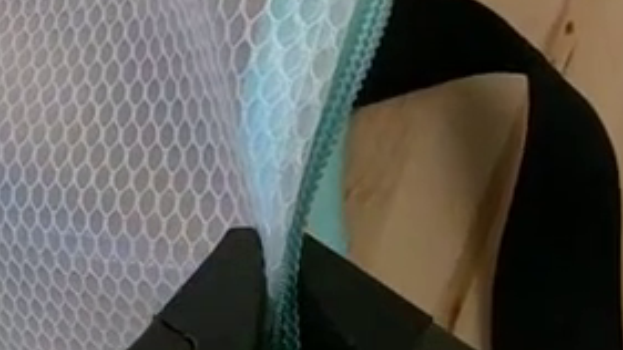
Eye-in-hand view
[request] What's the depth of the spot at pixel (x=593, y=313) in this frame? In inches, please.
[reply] 11.3 in
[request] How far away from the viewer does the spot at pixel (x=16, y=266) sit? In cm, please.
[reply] 18.1 cm
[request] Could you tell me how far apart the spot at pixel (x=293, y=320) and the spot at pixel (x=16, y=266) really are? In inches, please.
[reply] 4.7 in
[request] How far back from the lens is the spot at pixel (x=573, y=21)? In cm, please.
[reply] 31.9 cm
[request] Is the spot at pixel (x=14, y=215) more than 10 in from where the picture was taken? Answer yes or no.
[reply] no
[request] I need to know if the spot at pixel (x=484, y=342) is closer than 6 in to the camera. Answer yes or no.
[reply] no
